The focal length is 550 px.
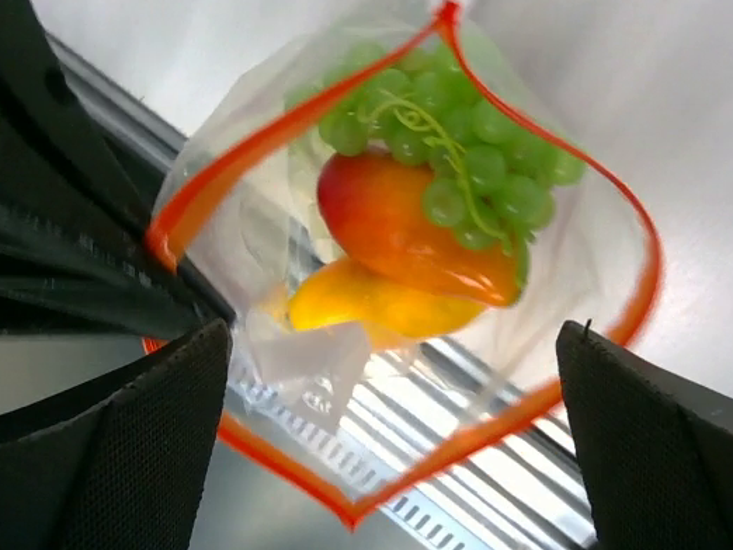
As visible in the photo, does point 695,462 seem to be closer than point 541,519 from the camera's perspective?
Yes

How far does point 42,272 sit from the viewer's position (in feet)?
0.478

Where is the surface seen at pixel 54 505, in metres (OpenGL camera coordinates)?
(-0.044, -0.032, -0.077)

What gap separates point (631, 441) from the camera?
0.330 feet

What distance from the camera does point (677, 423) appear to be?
3.39 inches

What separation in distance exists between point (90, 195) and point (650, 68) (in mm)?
313

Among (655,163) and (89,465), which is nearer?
(89,465)

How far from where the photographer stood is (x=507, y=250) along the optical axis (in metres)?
0.233

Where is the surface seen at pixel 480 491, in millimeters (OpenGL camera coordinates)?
(85, -160, -395)

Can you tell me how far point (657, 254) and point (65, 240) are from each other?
1.051 ft

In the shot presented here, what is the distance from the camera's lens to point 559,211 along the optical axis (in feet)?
1.142

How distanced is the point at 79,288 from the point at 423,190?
5.45 inches

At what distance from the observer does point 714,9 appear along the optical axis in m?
0.303

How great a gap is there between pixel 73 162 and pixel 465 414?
1.045 ft

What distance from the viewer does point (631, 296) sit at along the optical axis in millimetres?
340

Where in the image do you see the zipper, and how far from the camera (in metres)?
(652,260), 0.332 metres

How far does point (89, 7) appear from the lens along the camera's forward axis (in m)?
0.452

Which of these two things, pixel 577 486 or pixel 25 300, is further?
pixel 577 486
